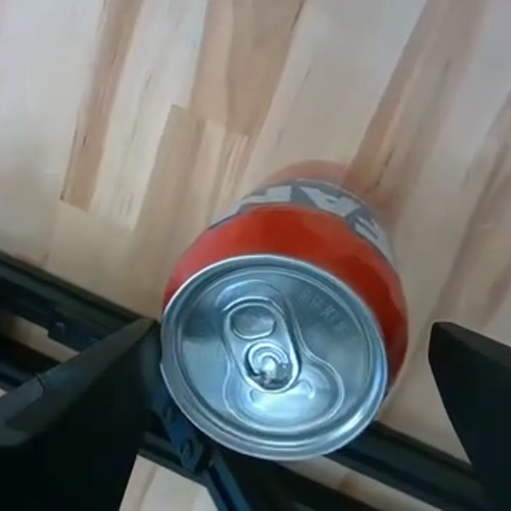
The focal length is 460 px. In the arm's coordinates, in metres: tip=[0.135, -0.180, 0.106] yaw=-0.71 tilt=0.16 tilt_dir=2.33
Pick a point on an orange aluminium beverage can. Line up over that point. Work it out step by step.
Orange aluminium beverage can: at (284, 348)
Spot straight below the gripper: (296, 339)
Gap right in the picture: about -0.003 m
Gap up in the picture: about -0.001 m
Picture right, in the arm's axes = (cos(yaw), sin(yaw)) = (cos(-0.71), sin(-0.71)) = (0.758, -0.652)
Picture up, in the arm's axes = (-sin(yaw), cos(yaw)) = (0.652, 0.758)
Move = gap right * picture right + gap up * picture up = -0.003 * (0.758, -0.652) + (-0.001) * (0.652, 0.758) = (-0.003, 0.001) m
New position = tip + move = (0.135, -0.180) + (-0.003, 0.001) = (0.132, -0.179) m
Length of the move = sqrt((-0.003)^2 + 0.001^2) = 0.003 m
Lined up before moving (within 0.02 m)? 0.003 < 0.02, so yes
